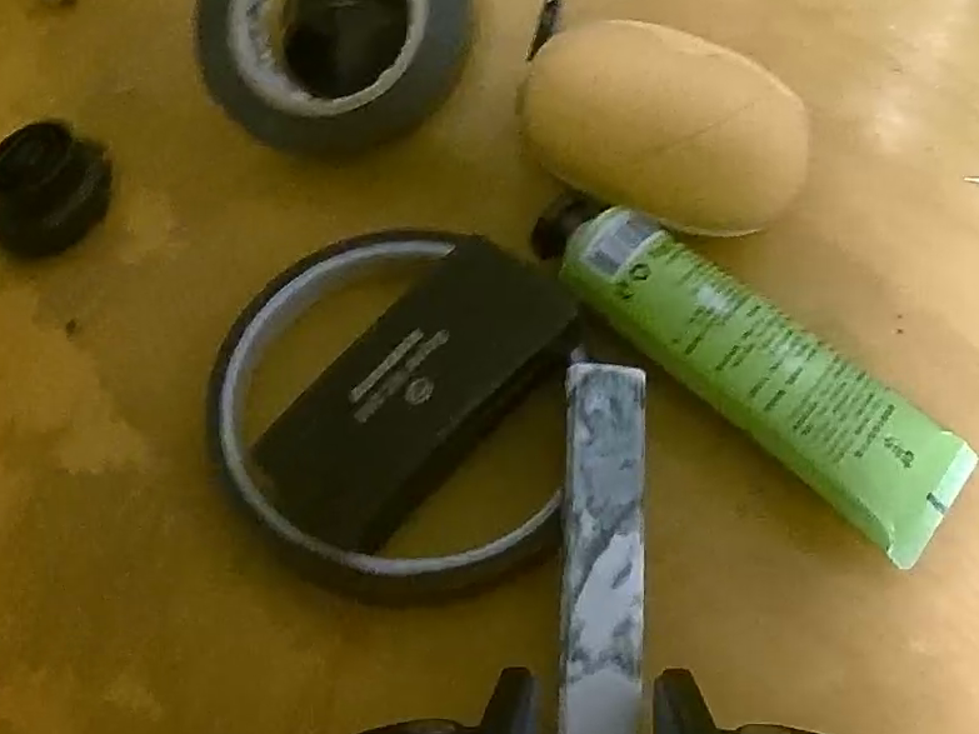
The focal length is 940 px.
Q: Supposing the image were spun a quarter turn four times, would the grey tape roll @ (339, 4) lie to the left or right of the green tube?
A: Left.
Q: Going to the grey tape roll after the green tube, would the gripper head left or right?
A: Left.
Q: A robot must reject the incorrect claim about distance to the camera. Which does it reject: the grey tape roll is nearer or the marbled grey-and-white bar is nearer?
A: The grey tape roll is nearer.
